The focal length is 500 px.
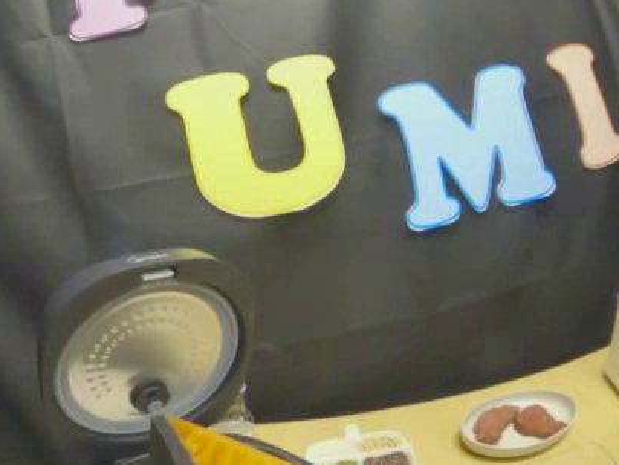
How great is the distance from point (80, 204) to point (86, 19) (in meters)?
0.52

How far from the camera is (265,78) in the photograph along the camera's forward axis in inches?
38.88

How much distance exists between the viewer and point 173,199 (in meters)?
0.94

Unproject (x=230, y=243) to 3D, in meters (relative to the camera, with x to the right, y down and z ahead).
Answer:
(-0.155, 0.024, 0.945)

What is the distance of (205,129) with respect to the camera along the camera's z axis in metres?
0.96

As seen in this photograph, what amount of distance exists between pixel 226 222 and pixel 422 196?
1.351ft

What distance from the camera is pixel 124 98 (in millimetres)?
952

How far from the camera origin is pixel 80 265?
906 millimetres

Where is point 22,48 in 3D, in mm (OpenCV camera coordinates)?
(-651, -511, 938)

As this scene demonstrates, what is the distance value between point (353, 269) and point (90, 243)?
0.54 m

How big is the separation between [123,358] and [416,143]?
2.479ft

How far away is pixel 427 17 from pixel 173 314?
0.94 meters

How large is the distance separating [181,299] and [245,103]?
0.61 m

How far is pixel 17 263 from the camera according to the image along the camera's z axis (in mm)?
890

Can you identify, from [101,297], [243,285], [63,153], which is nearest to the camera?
[101,297]

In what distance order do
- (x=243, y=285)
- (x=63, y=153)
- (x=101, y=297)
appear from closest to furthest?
(x=101, y=297) < (x=243, y=285) < (x=63, y=153)

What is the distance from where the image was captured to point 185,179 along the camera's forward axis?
0.94 meters

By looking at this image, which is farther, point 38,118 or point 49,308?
point 38,118

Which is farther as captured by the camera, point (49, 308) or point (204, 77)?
point (204, 77)

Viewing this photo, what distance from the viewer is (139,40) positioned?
973 mm

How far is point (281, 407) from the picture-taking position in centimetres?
97.7

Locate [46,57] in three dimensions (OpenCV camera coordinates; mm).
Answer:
(-580, -470, 943)

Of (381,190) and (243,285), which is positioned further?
(381,190)
